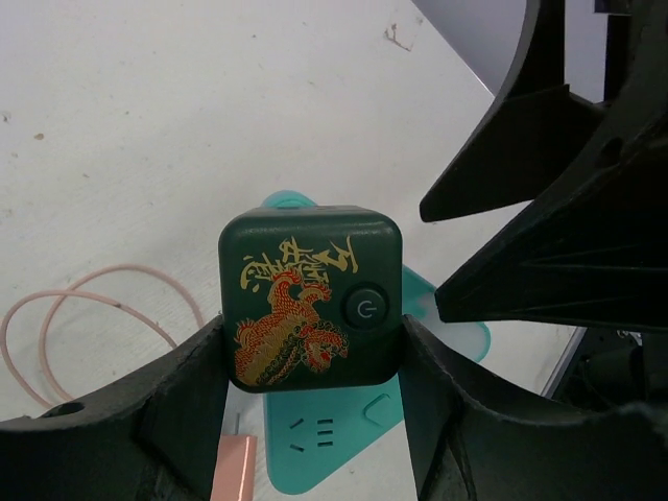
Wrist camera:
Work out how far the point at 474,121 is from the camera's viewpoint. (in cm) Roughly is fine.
57 centimeters or so.
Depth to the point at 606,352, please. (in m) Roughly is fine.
Roughly 0.47 meters from the viewpoint.
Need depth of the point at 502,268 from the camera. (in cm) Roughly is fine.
The camera is 14 centimeters from the point at 502,268.
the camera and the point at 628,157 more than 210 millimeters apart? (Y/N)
N
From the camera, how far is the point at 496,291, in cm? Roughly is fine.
Depth: 15 centimeters.
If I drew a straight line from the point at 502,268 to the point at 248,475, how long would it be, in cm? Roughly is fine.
It comes to 24 centimeters.
